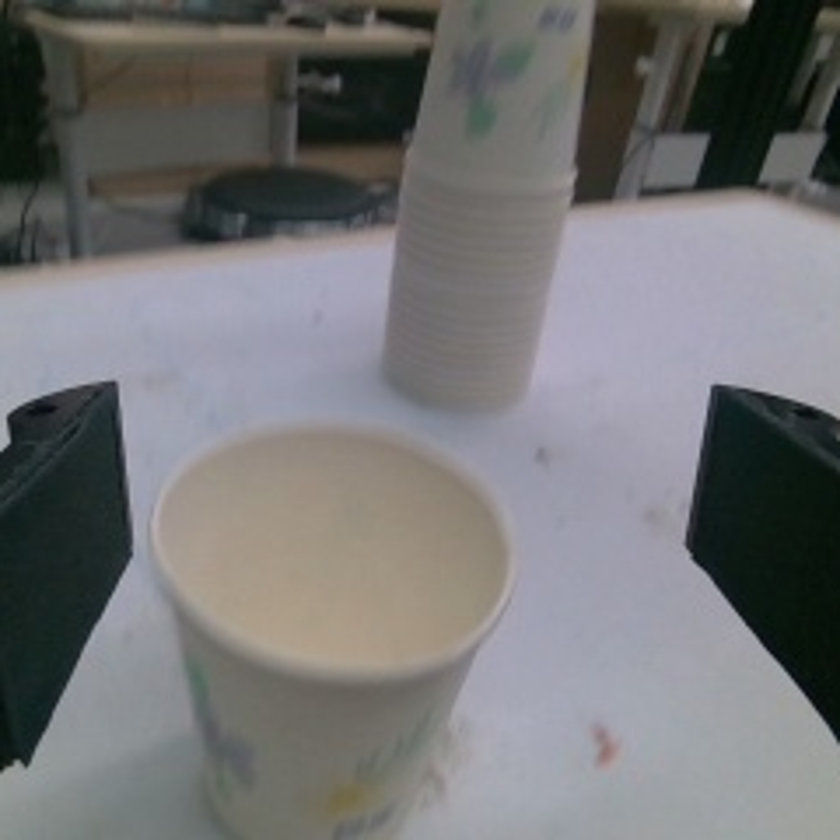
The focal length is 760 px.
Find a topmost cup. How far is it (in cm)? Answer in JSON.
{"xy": [509, 57], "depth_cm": 27.0}
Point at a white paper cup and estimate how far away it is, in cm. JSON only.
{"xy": [330, 537], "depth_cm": 16.5}
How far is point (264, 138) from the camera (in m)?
1.986
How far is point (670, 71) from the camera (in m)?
2.105
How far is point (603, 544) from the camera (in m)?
0.274
